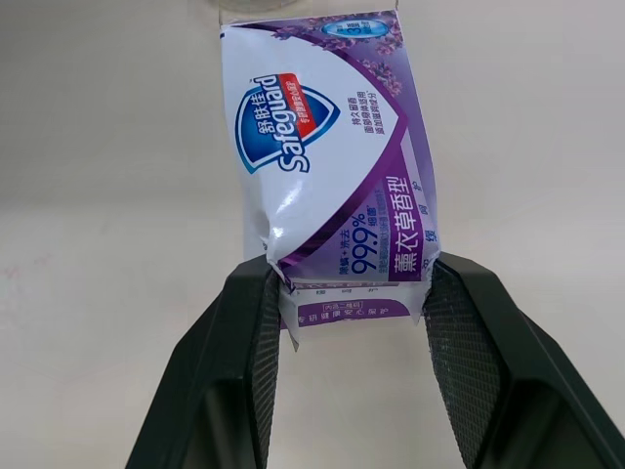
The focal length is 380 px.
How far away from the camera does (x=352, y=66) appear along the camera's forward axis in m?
0.105

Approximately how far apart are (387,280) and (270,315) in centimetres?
2.8

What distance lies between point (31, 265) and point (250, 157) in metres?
0.118

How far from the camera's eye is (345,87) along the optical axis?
0.100 m

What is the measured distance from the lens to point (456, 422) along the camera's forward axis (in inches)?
2.95

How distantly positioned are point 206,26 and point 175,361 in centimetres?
18.1

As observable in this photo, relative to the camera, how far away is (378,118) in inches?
3.79

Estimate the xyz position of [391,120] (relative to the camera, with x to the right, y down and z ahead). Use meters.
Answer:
(0.019, -0.029, 0.096)

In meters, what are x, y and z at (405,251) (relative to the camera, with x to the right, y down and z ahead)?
(0.019, 0.004, 0.083)

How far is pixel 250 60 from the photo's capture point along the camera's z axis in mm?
103

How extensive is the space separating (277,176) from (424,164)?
35 mm

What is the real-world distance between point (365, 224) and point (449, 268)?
0.019 metres

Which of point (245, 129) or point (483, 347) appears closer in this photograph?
point (483, 347)

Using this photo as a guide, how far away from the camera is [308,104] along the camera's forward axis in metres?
0.096

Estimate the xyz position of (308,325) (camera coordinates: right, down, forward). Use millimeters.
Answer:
(-2, 21, 89)

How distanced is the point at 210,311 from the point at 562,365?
6.0cm

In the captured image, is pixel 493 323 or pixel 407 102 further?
pixel 407 102

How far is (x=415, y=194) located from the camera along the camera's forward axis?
0.285 feet

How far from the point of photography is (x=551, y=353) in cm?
6.2

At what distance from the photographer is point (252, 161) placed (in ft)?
0.294

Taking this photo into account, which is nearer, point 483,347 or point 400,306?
point 483,347
